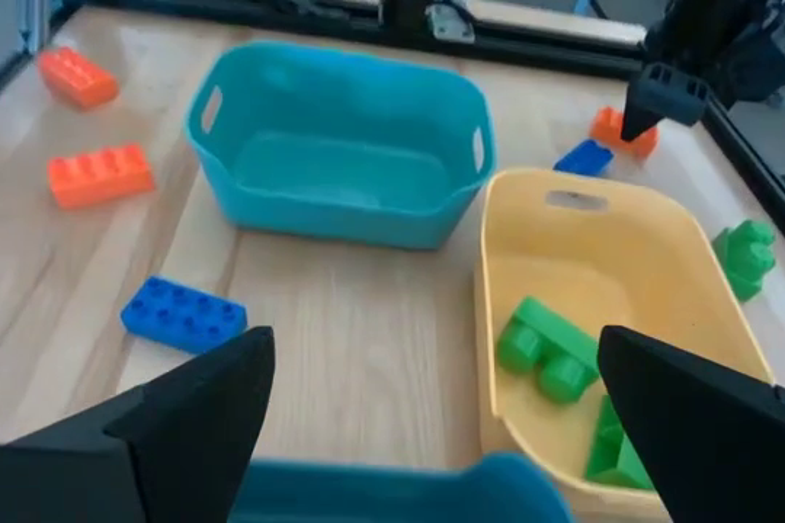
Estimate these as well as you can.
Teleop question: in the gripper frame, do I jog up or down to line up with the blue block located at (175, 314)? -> Down.
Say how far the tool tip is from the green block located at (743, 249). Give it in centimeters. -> 36.4 cm.
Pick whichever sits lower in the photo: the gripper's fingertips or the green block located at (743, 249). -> The gripper's fingertips.
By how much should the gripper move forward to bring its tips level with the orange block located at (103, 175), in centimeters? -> 23.3 cm.
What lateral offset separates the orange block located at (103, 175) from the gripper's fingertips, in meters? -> Left: 0.216 m.
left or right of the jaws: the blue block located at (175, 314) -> Left.
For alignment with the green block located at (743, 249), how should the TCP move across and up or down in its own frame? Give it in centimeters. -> Right: 26.2 cm, down: 6.1 cm.
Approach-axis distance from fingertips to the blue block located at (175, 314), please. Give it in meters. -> 0.143 m.
